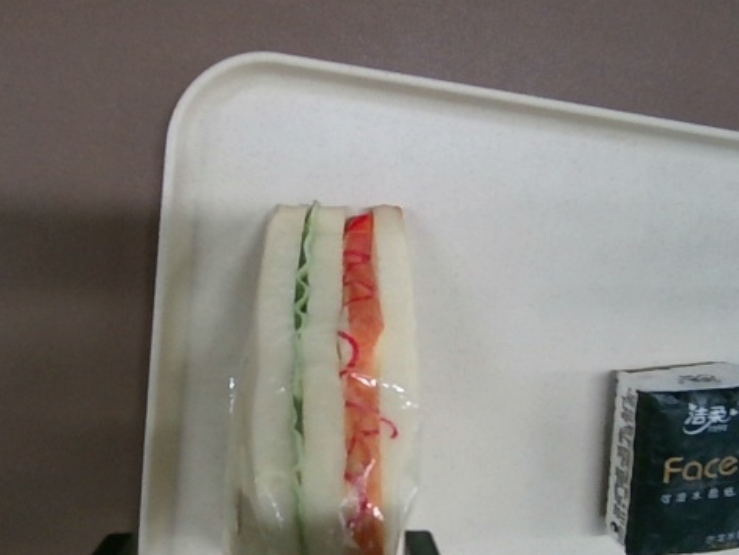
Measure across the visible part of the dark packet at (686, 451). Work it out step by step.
True size ≈ 7.6 cm
Edge pixels: (679, 554), (693, 366)
Size in the image = sqrt((693 - 679)^2 + (554 - 366)^2) = 189 px
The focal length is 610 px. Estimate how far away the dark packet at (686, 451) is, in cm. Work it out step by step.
Distance = focal length * true size / size in the image = 610 * 7.6 / 189 = 24.5 cm
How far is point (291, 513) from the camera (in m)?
0.162
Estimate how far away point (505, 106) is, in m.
0.226
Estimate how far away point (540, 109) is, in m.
0.228
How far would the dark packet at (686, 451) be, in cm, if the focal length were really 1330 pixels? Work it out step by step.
Distance = focal length * true size / size in the image = 1330 * 7.6 / 189 = 53.5 cm
